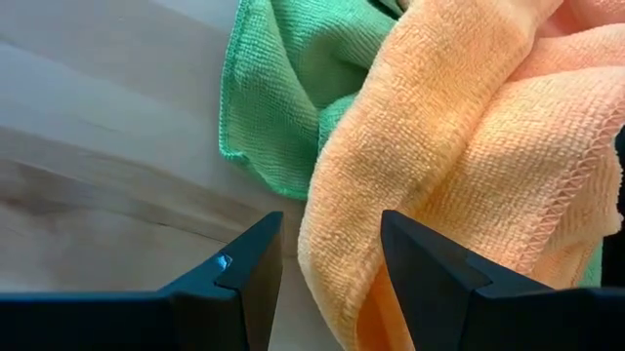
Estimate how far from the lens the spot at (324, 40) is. roughly 0.148 m
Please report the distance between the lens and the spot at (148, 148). roughly 0.142 m
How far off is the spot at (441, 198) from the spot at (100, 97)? roughly 0.149 m
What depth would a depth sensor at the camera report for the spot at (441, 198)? roughly 0.116 m
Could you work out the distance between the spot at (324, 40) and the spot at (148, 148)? roughly 0.095 m
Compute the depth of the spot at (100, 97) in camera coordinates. roughly 0.139 m
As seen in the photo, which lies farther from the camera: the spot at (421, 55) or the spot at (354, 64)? the spot at (354, 64)
